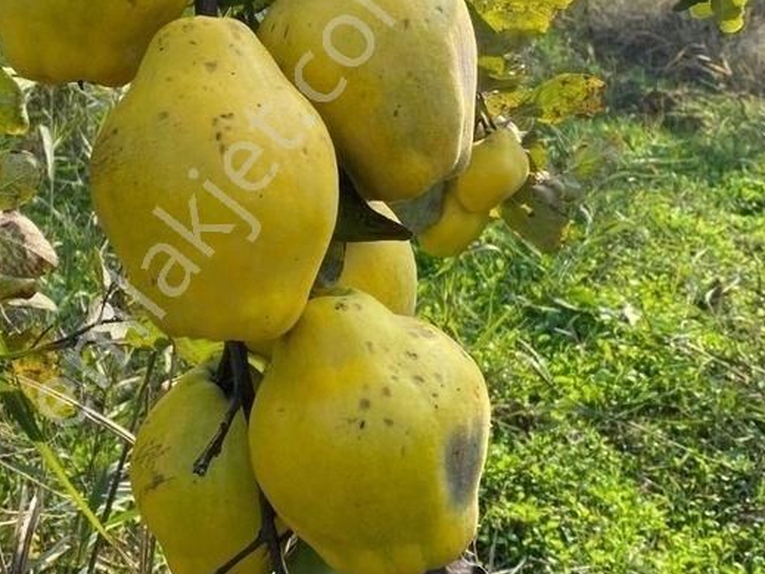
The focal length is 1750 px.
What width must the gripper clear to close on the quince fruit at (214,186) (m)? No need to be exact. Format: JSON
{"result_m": 0.08}
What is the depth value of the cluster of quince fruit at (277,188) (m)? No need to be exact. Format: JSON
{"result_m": 0.58}
